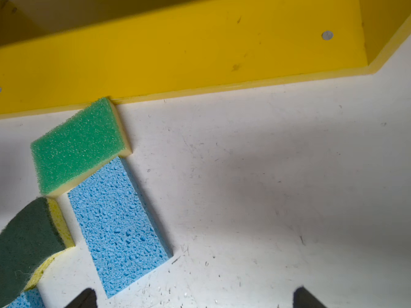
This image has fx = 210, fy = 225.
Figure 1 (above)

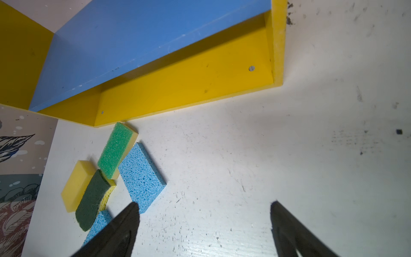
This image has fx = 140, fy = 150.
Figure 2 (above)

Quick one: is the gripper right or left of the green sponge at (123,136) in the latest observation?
right
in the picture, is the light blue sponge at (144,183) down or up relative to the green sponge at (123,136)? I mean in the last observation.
down
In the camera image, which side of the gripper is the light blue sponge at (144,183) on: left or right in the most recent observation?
left
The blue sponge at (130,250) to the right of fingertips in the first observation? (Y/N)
N
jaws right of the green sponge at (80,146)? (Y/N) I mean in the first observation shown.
Y
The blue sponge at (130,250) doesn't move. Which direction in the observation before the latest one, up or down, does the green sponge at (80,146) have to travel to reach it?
down
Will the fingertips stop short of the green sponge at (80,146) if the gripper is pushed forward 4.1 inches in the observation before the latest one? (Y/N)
Y
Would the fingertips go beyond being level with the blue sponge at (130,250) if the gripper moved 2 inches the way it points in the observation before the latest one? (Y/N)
N
